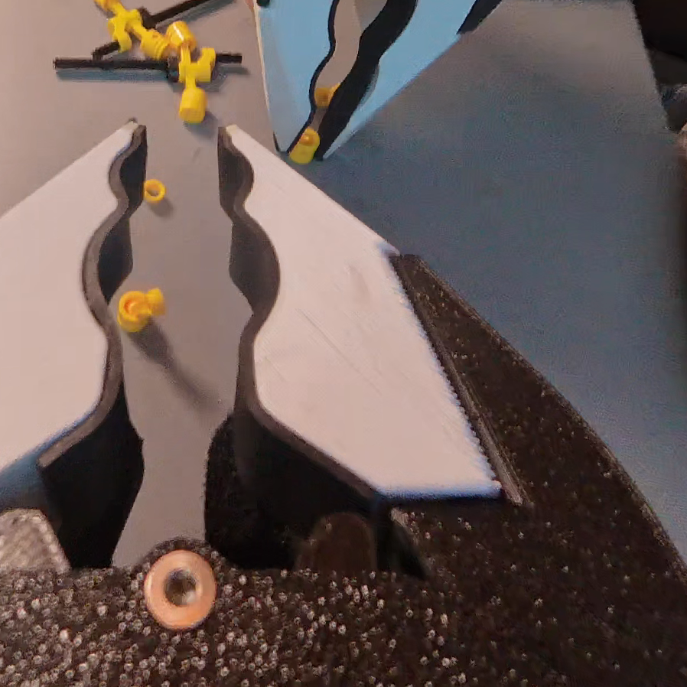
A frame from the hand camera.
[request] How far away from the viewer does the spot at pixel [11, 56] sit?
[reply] About 19.8 cm.
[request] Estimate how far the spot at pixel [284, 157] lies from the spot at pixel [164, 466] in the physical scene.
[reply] About 11.8 cm.
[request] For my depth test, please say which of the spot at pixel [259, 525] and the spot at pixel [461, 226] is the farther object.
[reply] The spot at pixel [461, 226].
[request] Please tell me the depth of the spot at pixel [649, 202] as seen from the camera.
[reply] About 28.1 cm.
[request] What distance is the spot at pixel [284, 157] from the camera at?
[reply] About 22.6 cm.
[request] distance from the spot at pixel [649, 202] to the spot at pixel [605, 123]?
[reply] About 4.1 cm.
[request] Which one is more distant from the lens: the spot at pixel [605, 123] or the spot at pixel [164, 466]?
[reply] The spot at pixel [605, 123].
